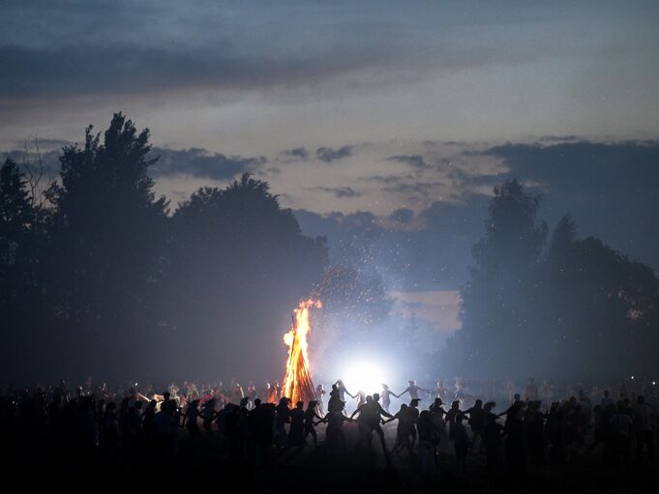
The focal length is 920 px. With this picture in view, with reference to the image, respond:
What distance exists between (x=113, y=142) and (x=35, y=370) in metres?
21.7

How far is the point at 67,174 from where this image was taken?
7765 cm

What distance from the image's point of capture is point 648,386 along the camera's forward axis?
60.2m

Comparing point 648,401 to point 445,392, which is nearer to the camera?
point 648,401

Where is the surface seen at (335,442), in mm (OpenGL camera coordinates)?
(189, -6379, -29880)

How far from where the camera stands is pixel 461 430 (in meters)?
26.1

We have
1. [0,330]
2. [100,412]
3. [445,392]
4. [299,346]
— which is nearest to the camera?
[100,412]

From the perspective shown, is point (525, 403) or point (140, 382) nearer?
point (525, 403)

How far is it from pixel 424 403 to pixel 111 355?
84.8 feet

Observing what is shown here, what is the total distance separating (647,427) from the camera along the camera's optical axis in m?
28.7

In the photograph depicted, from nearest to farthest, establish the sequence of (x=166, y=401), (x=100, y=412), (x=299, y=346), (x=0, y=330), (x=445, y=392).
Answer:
(x=166, y=401) → (x=100, y=412) → (x=299, y=346) → (x=445, y=392) → (x=0, y=330)

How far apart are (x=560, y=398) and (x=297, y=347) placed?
29673 mm

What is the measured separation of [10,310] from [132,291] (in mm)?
11541

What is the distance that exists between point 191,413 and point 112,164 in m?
50.4

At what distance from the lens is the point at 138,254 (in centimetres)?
7792

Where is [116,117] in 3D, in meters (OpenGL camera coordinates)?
(-18.56, 11.30, -79.57)

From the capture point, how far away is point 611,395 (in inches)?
2460

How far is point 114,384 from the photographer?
72.5 metres

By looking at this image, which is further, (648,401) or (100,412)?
(648,401)

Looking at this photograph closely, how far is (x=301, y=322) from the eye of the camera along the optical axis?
4417 centimetres

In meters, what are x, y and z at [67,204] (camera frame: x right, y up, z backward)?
(-21.98, 3.57, -76.47)

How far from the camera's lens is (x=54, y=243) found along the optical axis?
2941 inches

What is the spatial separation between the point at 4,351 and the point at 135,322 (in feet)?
40.5
